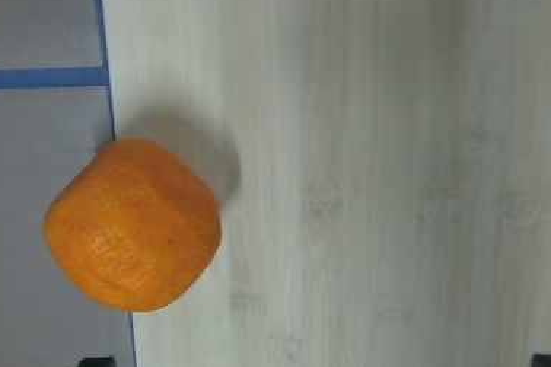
**the orange, width
Give it in millimetres.**
67 millimeters

**In this picture, how far from the camera is the orange? Give it in millimetres.**
277 millimeters

